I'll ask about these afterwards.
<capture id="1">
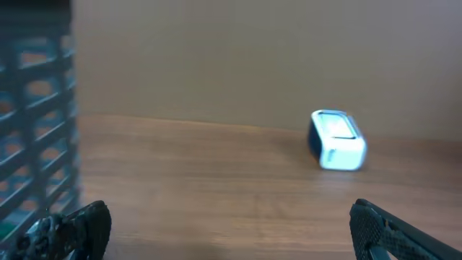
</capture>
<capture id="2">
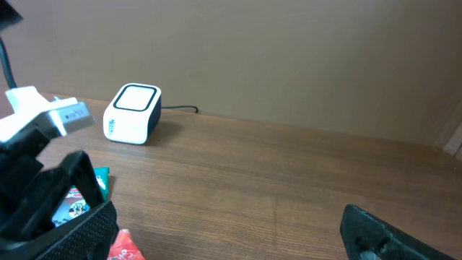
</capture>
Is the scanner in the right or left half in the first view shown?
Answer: Right
